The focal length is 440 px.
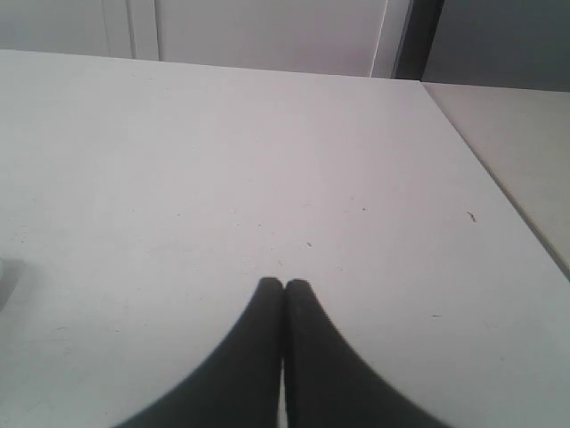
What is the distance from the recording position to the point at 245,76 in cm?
67.1

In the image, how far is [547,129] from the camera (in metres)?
0.601

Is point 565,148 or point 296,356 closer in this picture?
point 296,356

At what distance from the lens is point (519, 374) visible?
0.284 m

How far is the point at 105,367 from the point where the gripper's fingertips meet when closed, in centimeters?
19.6

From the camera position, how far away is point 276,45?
84.8cm

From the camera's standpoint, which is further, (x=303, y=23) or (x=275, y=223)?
(x=303, y=23)

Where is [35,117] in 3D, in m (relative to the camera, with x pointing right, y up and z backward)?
(-0.288, 0.089, -0.514)

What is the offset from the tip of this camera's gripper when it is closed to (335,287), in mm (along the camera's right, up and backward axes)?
(40, -39, -214)

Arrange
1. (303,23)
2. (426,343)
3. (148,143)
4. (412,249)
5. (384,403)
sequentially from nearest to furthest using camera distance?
(384,403)
(426,343)
(412,249)
(148,143)
(303,23)

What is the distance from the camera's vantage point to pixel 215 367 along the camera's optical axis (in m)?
0.075

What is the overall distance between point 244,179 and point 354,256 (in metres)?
0.144

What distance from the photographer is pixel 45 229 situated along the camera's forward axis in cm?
36.2

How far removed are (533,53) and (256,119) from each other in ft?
2.196

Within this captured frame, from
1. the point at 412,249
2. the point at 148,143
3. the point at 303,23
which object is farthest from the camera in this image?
the point at 303,23

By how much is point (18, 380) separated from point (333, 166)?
33.2 cm

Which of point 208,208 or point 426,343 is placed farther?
point 208,208

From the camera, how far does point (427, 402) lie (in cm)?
26.4

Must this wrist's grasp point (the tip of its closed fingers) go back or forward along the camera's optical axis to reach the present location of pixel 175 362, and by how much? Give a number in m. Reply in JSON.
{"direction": "forward", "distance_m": 0.154}

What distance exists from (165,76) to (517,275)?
0.521 metres

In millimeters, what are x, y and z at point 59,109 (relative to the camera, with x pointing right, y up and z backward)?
(-271, 103, -535)

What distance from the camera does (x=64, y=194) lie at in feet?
1.315

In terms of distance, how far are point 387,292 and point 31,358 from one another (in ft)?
0.792

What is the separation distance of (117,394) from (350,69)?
75.5 cm

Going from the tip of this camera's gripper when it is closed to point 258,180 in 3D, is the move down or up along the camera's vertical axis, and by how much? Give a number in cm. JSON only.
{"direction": "up", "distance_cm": 4.6}

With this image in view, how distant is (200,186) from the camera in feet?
1.407

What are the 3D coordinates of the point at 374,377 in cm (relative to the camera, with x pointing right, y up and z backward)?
(1.5, -3.0, -7.3)
